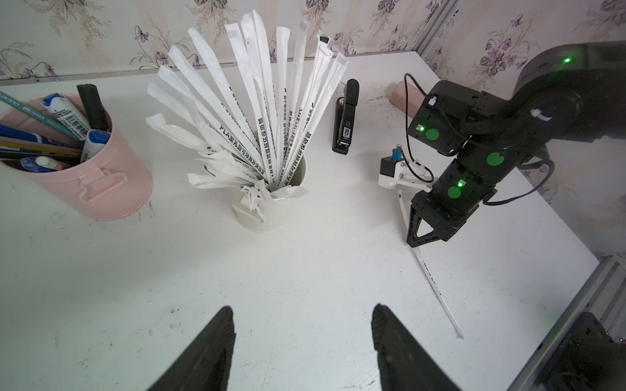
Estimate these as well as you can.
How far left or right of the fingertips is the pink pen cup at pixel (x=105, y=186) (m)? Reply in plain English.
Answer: Measured left/right from the fingertips, the pink pen cup at pixel (x=105, y=186) sits 0.224 m left.
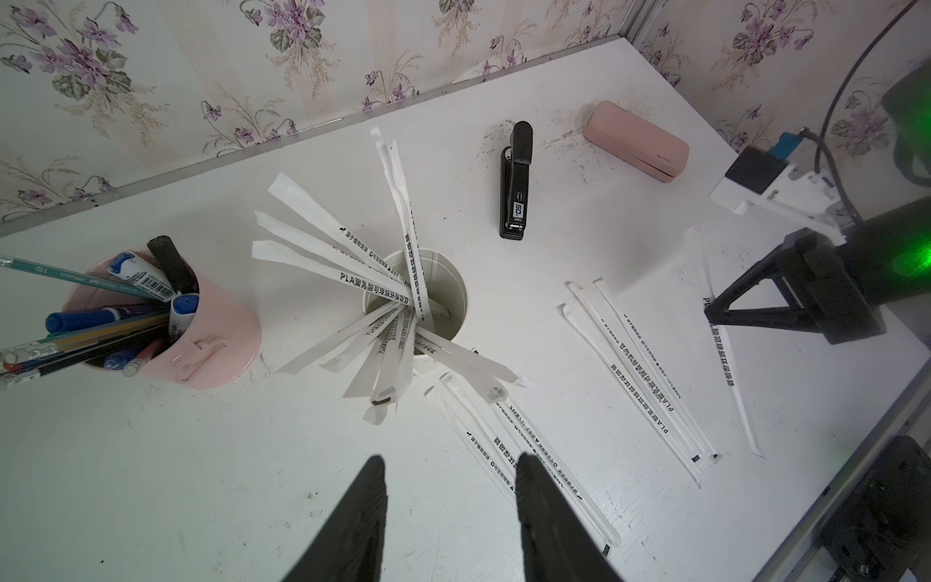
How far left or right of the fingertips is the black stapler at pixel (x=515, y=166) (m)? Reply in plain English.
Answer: Measured left/right from the fingertips, the black stapler at pixel (x=515, y=166) sits 0.075 m right.
